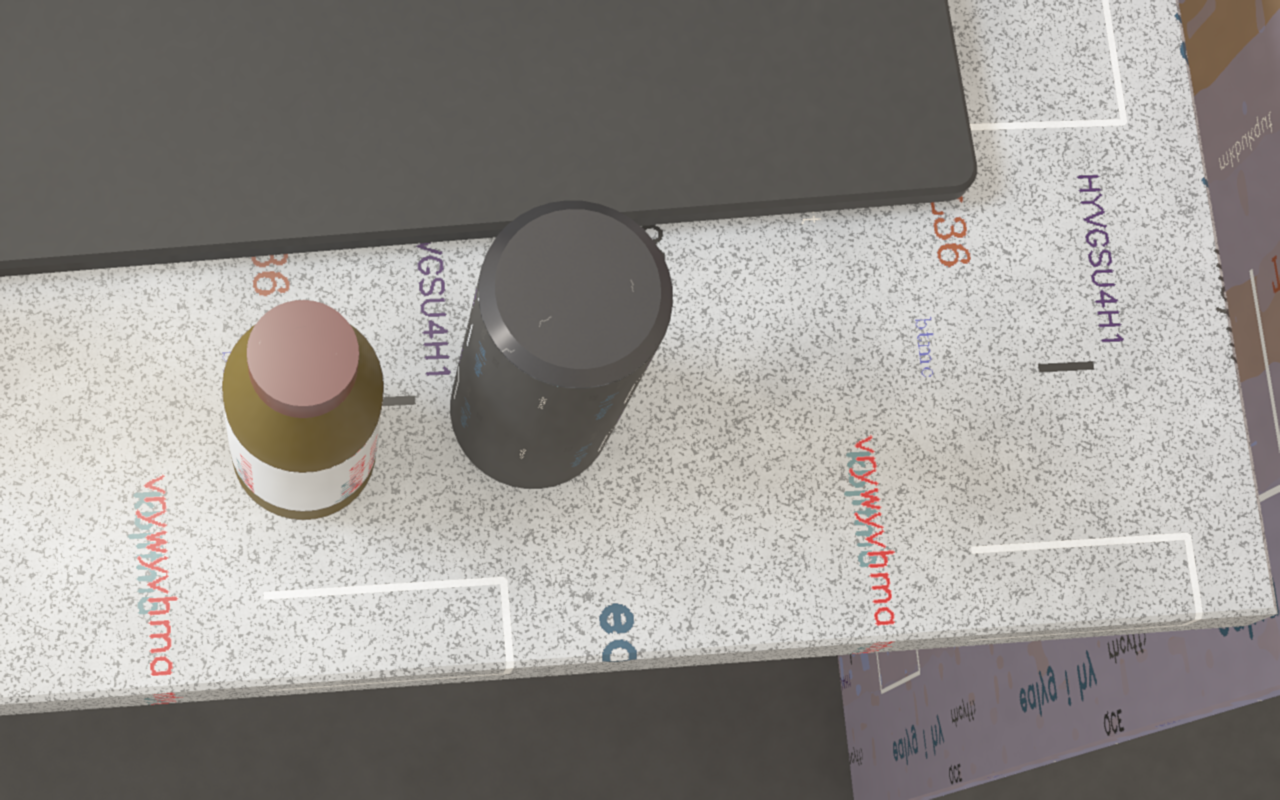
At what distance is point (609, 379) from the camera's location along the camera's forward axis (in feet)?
1.93

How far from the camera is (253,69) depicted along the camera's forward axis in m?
0.72

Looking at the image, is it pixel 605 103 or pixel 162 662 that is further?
pixel 605 103

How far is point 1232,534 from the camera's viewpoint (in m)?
0.74

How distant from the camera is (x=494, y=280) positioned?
58.6 cm

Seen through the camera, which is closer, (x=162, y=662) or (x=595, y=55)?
(x=162, y=662)

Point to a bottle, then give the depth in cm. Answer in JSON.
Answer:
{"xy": [303, 410], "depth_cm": 59.5}

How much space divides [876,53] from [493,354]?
8.97 inches

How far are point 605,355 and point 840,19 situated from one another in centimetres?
22.3

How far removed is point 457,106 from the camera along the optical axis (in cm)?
72.7

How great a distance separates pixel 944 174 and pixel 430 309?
18.1 cm

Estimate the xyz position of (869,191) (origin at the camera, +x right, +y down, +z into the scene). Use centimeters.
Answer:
(7.7, -7.0, 74.1)

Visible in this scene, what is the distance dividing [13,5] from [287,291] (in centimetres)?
12.9

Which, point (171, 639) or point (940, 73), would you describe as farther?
point (940, 73)

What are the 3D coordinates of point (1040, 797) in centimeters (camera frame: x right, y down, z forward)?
(29.0, 28.8, 158.8)

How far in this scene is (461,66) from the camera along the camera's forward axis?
0.73m

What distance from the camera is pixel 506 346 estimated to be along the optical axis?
1.916 ft

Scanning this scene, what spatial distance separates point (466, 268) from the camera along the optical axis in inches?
28.58
